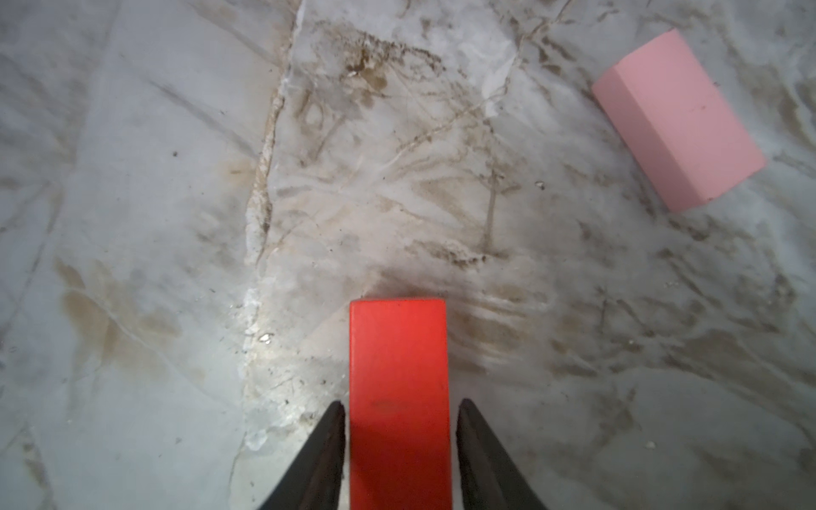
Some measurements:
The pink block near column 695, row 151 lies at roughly 106 millimeters from the camera.
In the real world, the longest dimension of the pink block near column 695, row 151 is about 59 millimeters.
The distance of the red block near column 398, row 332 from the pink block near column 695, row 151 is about 125 millimeters.
